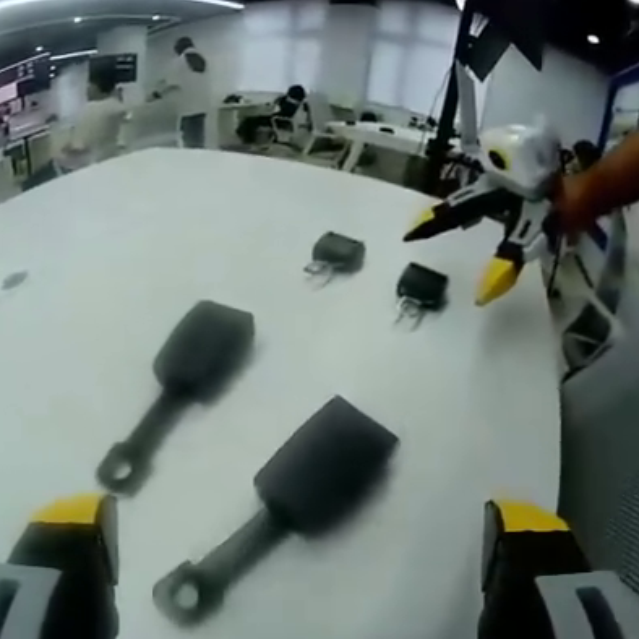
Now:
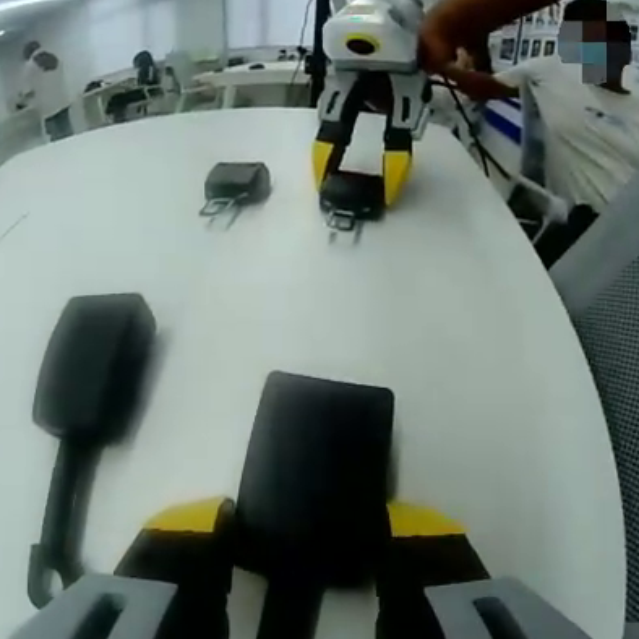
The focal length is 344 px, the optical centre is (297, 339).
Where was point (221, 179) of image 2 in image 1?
[327, 246]
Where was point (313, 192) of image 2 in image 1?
[395, 276]
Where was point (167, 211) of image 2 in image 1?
[280, 257]
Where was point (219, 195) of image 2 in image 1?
[322, 258]
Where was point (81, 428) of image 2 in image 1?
[186, 384]
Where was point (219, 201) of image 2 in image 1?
[321, 263]
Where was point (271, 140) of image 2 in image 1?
[376, 218]
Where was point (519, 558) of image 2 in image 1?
[443, 574]
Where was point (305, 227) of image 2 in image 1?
[381, 304]
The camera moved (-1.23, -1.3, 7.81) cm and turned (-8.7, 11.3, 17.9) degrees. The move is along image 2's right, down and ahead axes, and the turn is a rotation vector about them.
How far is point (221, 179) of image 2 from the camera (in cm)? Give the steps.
Match in image 1: (327, 246)
Lens distortion: too large to triangulate
Estimated depth: about 26.8 cm
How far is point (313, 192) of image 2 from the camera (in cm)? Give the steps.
Match in image 1: (395, 276)
Lens distortion: too large to triangulate
Estimated depth: about 29.5 cm
